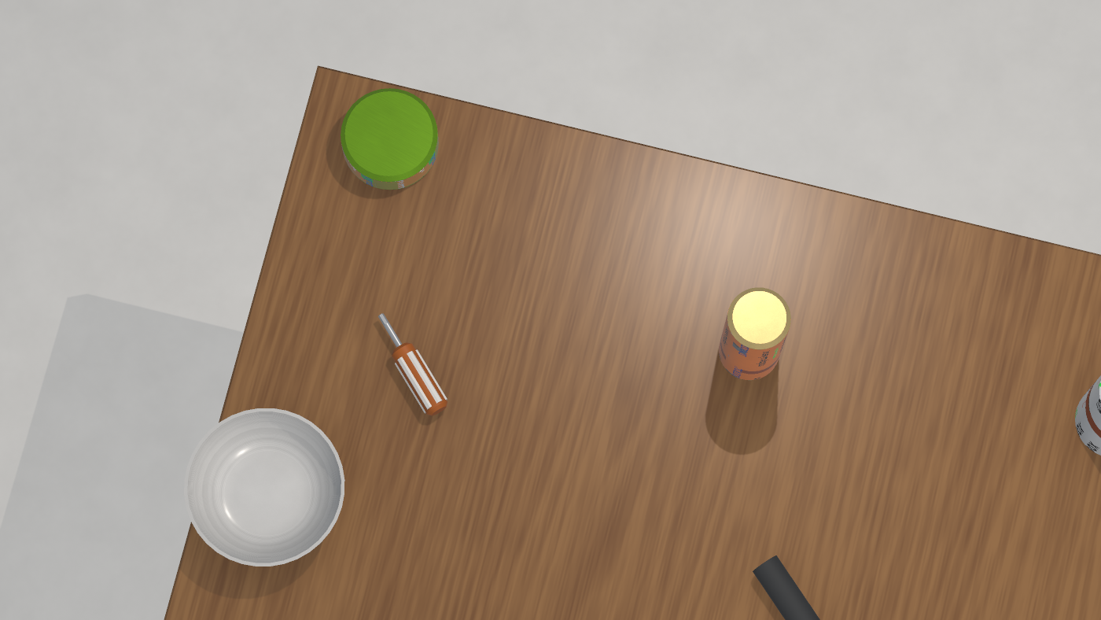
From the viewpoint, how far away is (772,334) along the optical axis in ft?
8.758

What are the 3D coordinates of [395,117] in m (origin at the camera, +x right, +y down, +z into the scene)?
(-0.135, -0.168, 2.813)

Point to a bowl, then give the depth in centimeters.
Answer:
[264,487], 277.0 centimeters

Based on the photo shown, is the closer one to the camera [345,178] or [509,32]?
[345,178]

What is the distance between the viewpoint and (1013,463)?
2.782 m

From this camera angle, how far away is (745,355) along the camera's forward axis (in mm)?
2701

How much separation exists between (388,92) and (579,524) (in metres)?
0.413

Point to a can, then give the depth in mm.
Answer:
(389, 138), 2808 mm

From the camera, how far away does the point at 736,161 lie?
11.517 ft

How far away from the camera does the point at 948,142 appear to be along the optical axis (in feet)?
11.538

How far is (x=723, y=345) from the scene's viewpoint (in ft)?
9.004

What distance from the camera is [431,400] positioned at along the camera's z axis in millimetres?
2770

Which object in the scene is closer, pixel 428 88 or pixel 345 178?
pixel 345 178

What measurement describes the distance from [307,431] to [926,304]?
1.808 feet

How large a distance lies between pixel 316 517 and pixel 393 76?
2.912ft

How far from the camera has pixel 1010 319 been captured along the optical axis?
2811mm

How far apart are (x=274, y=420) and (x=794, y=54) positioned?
100.0 centimetres

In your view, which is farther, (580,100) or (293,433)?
(580,100)

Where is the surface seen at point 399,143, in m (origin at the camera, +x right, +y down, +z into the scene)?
(-0.131, -0.145, 2.807)
